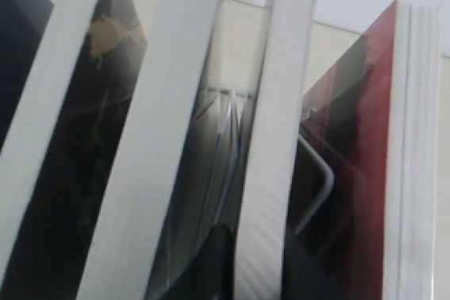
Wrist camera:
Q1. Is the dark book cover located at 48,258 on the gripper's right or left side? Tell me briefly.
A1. Left, that's it.

